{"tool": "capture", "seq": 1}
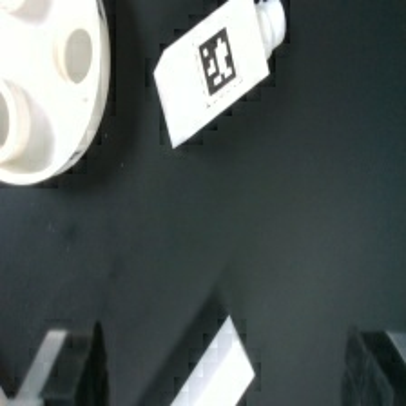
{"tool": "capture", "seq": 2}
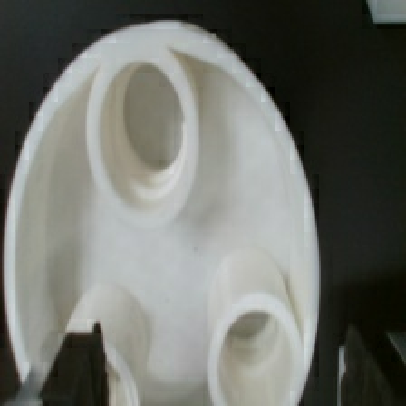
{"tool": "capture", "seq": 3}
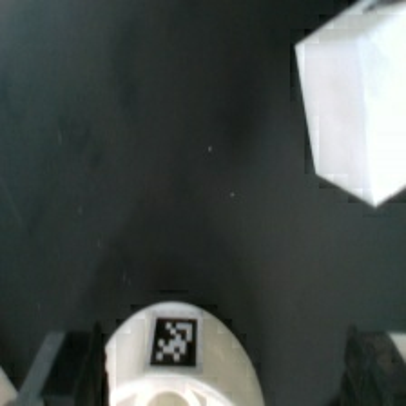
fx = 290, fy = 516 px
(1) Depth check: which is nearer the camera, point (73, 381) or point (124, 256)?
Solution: point (73, 381)
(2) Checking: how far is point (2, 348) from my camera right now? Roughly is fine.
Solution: 15 cm
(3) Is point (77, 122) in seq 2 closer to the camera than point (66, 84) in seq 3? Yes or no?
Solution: yes
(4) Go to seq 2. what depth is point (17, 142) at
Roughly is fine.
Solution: 11 cm
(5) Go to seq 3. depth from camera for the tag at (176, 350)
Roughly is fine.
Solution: 13 cm
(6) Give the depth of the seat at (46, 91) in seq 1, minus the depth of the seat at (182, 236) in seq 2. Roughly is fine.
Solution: 9 cm
